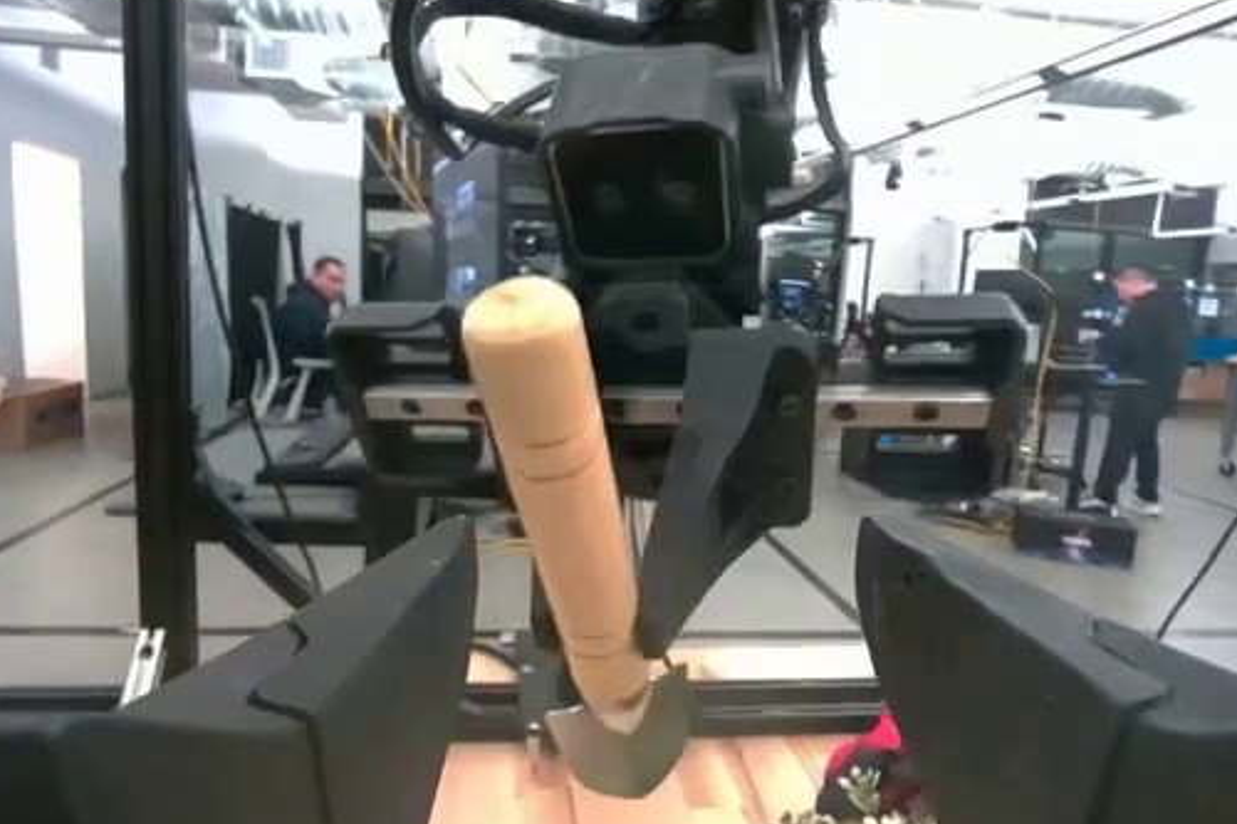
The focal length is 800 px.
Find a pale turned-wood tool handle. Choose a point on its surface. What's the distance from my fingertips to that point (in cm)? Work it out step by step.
Where the fingertips would meet: pixel (674, 550), depth ~ 10.9 cm
Pale turned-wood tool handle: pixel (523, 335), depth ~ 10.6 cm
Ahead = object depth - fingertip depth = 10.6 - 10.9 = -0.3 cm
Right of the fingertips ~ -2.0 cm
Down from the fingertips ~ -2.9 cm
Total distance = sqrt(ahead**2 + right**2 + down**2) = sqrt((-0.3)**2 + (-2.0)**2 + (-2.9)**2) = 3.5 cm
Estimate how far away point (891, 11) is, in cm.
469.3
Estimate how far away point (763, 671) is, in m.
0.880
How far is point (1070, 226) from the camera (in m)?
5.309
